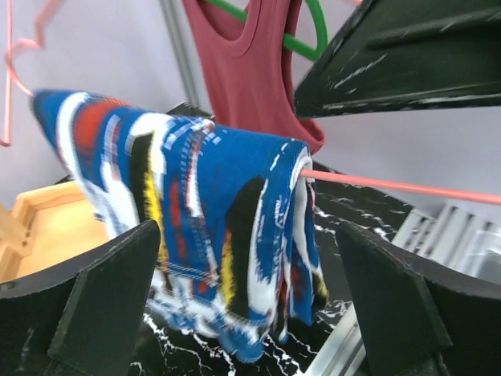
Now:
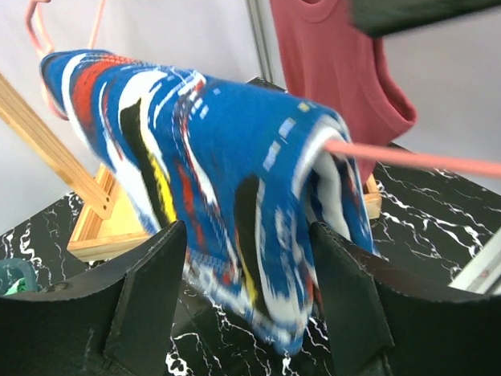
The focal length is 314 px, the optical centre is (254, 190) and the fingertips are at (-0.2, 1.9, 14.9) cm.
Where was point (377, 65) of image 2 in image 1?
[288, 96]
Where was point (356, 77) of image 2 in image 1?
[273, 105]
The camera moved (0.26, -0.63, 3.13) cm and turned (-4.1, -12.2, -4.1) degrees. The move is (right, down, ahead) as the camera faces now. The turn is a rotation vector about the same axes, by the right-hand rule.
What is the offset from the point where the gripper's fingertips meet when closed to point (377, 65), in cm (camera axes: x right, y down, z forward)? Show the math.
Match in image 1: (288, 96)
Lens distortion: small
Without the rotation = (288, 96) rotated by (4.1, 12.2, 4.1) degrees = (368, 71)
Disparity in x = 368 - 377 = -9 px, too small to triangulate
Estimated depth ≈ 32.0 cm
Right of the camera ≈ 12.7 cm
Down from the camera ≈ -12.9 cm
From the fingertips = (right, down, depth) - fingertips = (12.7, -12.9, 32.0) - (-0.2, 1.9, 14.9) = (12.9, -14.8, 17.1) cm
Would the fingertips close on that exact spot? no
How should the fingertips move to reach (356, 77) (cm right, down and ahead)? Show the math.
Match in image 1: (273, 105)
Lens distortion: small
Without the rotation = (273, 105) rotated by (4.1, 12.2, 4.1) degrees = (351, 81)
Disparity in x = 351 - 356 = -5 px, too small to triangulate
Estimated depth ≈ 34.2 cm
Right of the camera ≈ 11.2 cm
Down from the camera ≈ -12.5 cm
From the fingertips = (right, down, depth) - fingertips = (11.2, -12.5, 34.2) - (-0.2, 1.9, 14.9) = (11.4, -14.4, 19.3) cm
Would the fingertips close on that exact spot? no
